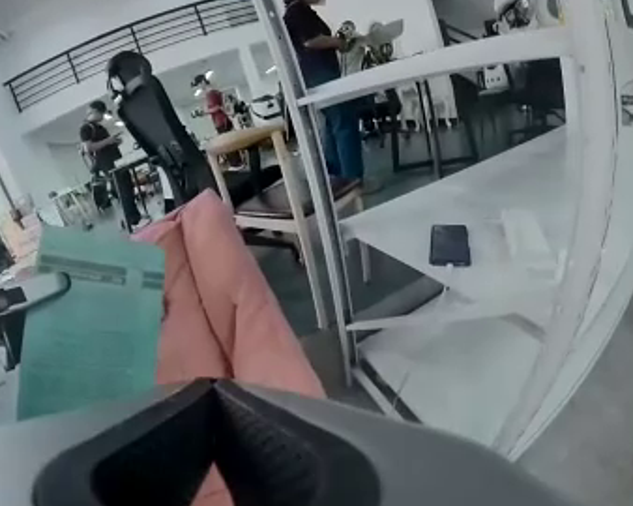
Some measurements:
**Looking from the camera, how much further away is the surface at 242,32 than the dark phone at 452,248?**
~4412 mm.

